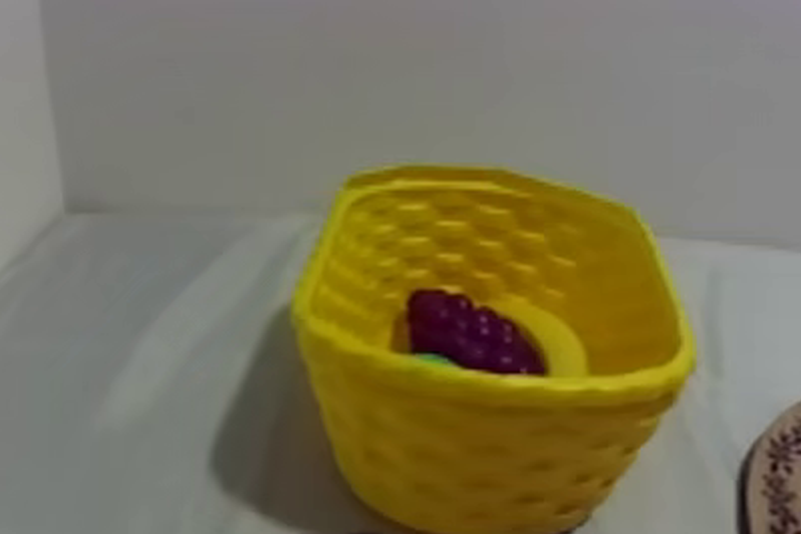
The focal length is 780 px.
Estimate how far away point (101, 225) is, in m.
0.693
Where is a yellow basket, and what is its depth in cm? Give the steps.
Pixel: (484, 454)
Edge pixels: (295, 292), (659, 413)
Size in the image = sqrt((659 - 295)**2 + (413 - 292)**2) = 384 px
Actual size ~ 16.8 cm
Depth = focal length * actual size / size in the image = 780 * 16.8 / 384 = 34.1 cm
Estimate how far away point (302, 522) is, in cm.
38.4
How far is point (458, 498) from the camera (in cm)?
33.6
